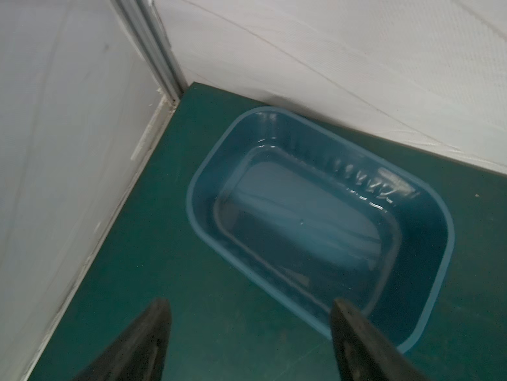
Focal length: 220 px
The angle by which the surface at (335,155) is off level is 86°.
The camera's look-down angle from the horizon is 70°.
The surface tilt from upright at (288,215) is 89°.
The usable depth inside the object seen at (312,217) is 6.2 cm.
